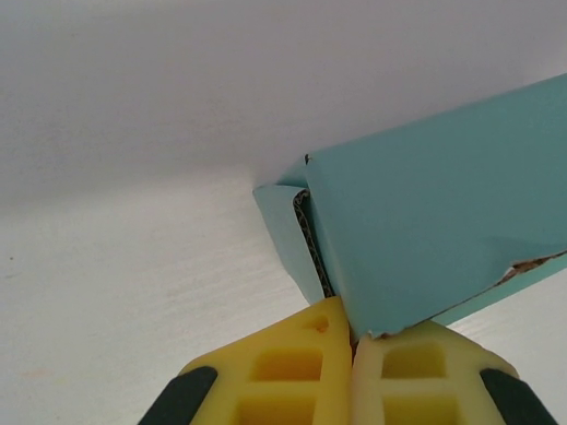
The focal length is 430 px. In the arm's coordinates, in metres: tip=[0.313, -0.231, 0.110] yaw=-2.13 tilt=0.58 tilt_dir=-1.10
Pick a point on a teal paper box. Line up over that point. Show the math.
Teal paper box: pixel (492, 196)
Going straight down, the gripper lands at: (287, 254)
Error right in the picture ≈ 0.028 m
Error up in the picture ≈ 0.027 m
Picture right, in the arm's axes = (cos(yaw), sin(yaw)) = (cos(-2.13), sin(-2.13)) = (-0.531, -0.848)
Picture up, in the arm's axes = (-sin(yaw), cos(yaw)) = (0.848, -0.531)
Move = error right × picture right + error up × picture up = 0.028 × (-0.531, -0.848) + 0.027 × (0.848, -0.531) = (0.008, -0.038) m
Target = tip + move = (0.313, -0.231) + (0.008, -0.038) = (0.321, -0.269) m
Distance to move = √(0.008² + (-0.038)²) = 0.039 m
Lined up to begin with (within 0.02 m)? 0.039 ≥ 0.02, so no
